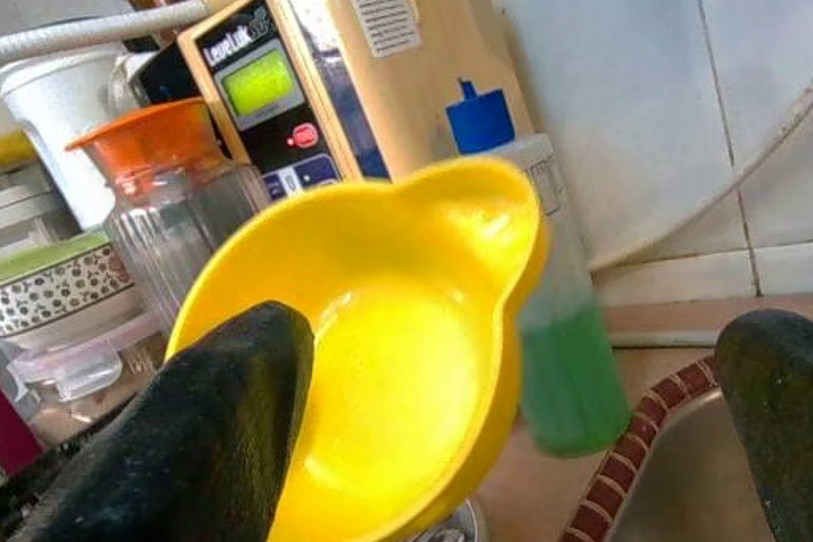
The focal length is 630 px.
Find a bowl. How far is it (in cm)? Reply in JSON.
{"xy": [409, 274], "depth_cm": 21.5}
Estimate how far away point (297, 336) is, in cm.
9.7
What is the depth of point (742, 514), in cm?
39.5
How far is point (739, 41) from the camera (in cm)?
39.2
